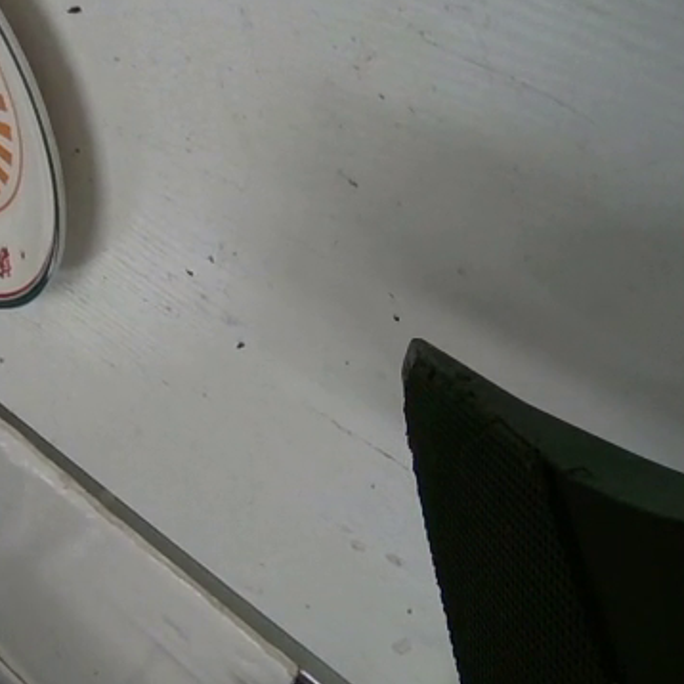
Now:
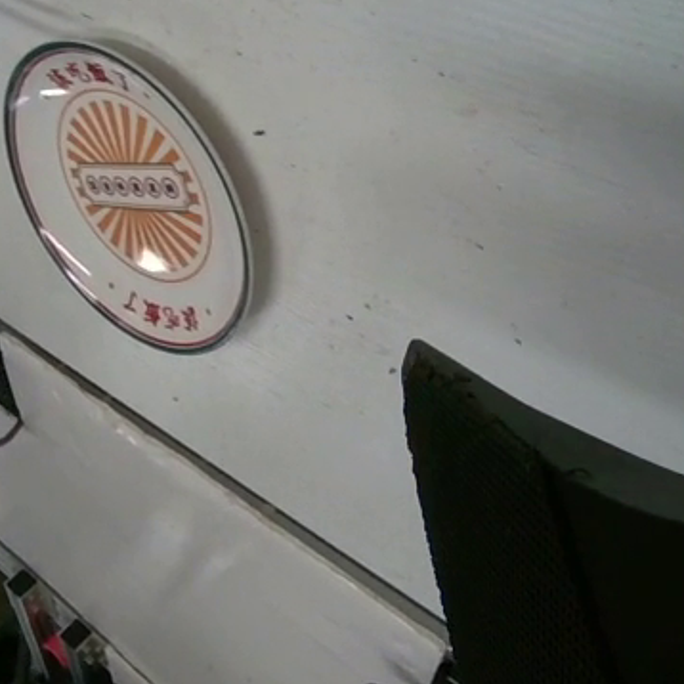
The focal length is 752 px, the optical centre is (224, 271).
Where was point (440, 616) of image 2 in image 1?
[293, 635]
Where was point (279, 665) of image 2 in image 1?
[125, 663]
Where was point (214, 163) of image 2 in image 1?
[14, 55]
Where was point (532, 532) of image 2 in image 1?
on the gripper
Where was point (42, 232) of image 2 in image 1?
out of view
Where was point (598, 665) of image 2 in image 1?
on the gripper
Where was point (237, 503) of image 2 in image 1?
[73, 487]
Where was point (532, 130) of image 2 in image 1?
[431, 8]
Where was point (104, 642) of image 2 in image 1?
out of view
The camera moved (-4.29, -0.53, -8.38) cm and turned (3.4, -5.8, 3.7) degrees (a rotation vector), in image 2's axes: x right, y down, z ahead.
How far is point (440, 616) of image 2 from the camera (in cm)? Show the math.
In image 1: (293, 635)
Lens distortion: small
With the camera's turn undone = (293, 635) rotated by (-3.4, 5.8, -3.7) degrees = (400, 690)
Shift in y = 690 - 616 = 74 px
Pixels from centre = 690 - 271 = 419 px
Depth = (focal length * move down - pixels from centre * move ahead) / shift = (752 * (-0.53) - 419 * (-8.38)) / 74 = (-398.56 - (-3511.22)) / 74 = 3112.66 / 74 = 42.1 cm
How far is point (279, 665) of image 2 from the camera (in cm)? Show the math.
In image 1: (125, 663)
Lens distortion: small
With the camera's turn undone = (125, 663) rotated by (-3.4, 5.8, -3.7) degrees = (227, 722)
Shift in y = 722 - 665 = 57 px
Pixels from centre = 722 - 271 = 451 px
Depth = (focal length * move down - pixels from centre * move ahead) / shift = (752 * (-0.53) - 451 * (-8.38)) / 57 = (-398.56 - (-3779.38)) / 57 = 3380.82 / 57 = 59.3 cm
